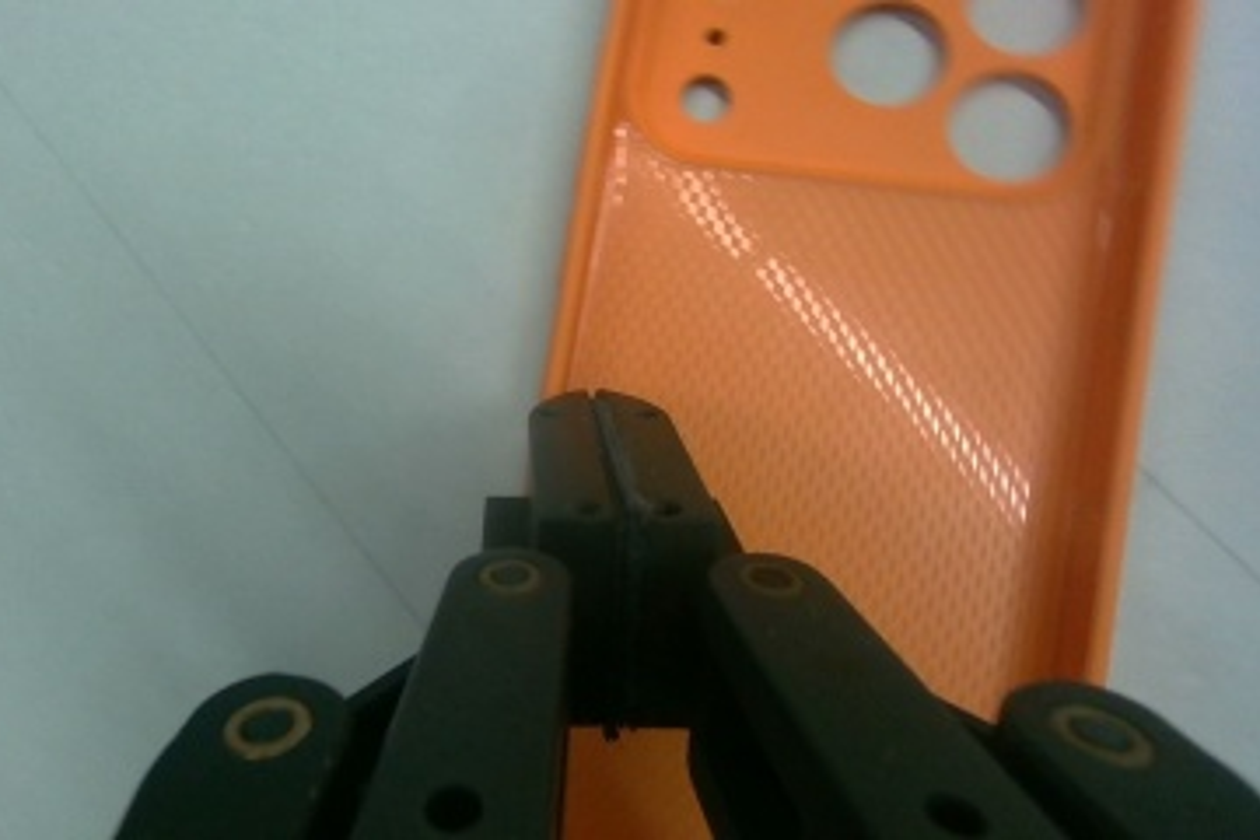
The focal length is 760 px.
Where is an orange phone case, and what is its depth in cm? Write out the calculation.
Position in the image: (873, 309)
Edges: (566, 287), (1142, 365)
Apparent size = √((1142 - 566)² + (365 - 287)²) = 581 px
Actual size ≈ 8.1 cm
Distance from the camera = focal length × actual size / apparent size = 760 × 8.1 / 581 = 10.6 cm
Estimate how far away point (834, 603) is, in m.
0.07
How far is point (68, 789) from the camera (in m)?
0.12
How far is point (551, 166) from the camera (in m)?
0.12
